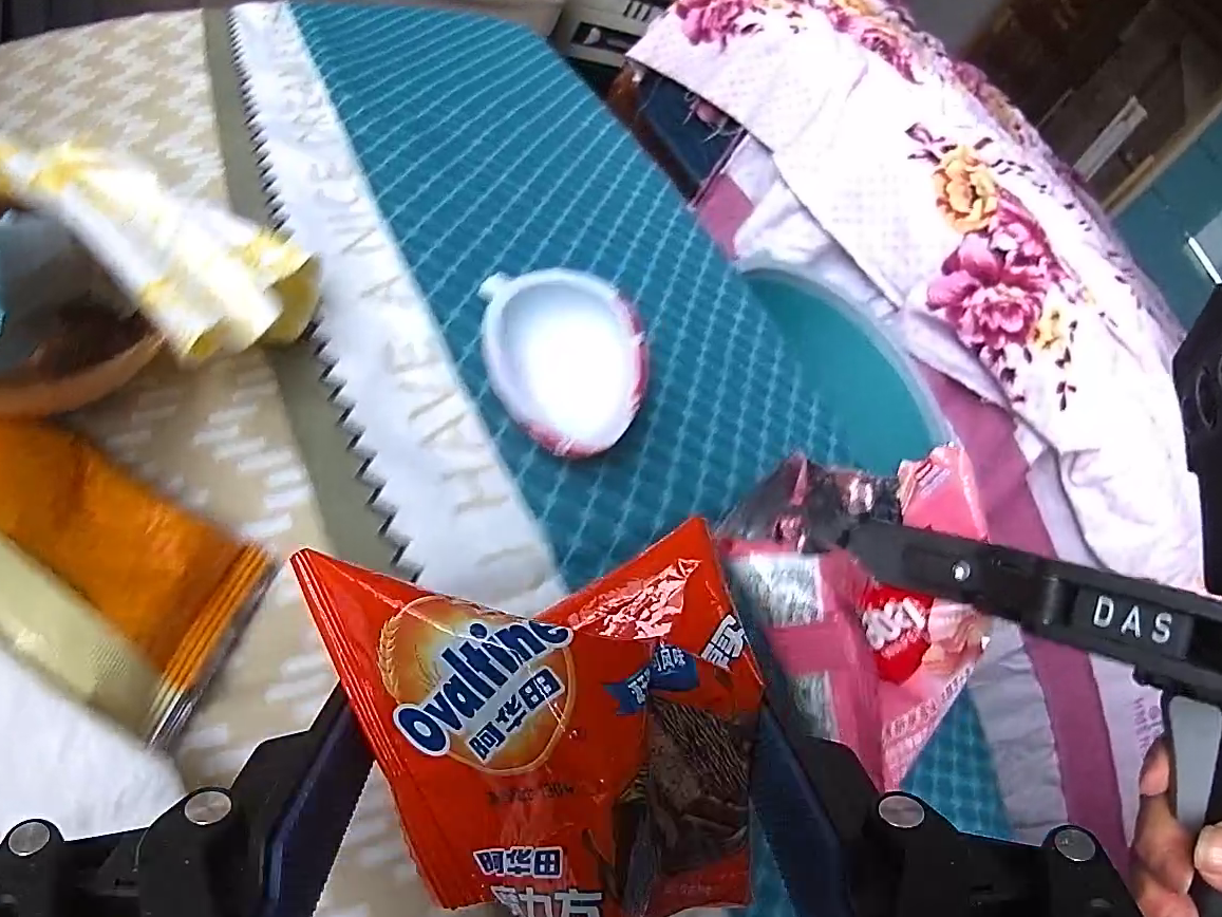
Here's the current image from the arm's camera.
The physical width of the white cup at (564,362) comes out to 5.5 cm.
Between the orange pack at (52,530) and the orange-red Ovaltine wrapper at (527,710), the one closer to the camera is the orange-red Ovaltine wrapper.
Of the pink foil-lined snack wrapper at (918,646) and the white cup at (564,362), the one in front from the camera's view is the pink foil-lined snack wrapper.
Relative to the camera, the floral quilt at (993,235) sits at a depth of 43.3 cm.
